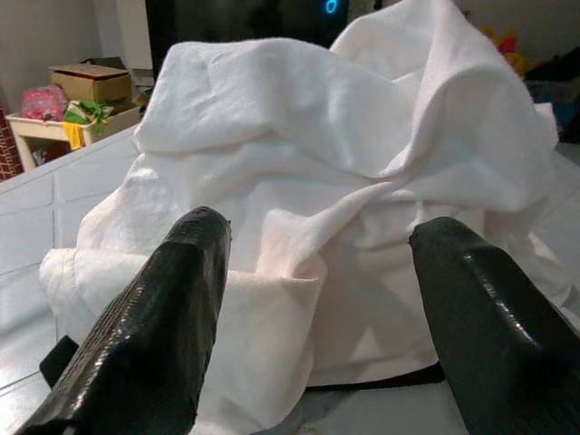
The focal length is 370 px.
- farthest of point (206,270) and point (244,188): point (244,188)
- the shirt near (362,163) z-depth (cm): 14.1
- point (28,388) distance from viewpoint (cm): 18.4
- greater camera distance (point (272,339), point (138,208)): point (138,208)
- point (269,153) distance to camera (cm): 14.9
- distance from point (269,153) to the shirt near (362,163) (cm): 3.7
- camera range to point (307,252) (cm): 13.1
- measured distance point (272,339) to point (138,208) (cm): 8.9
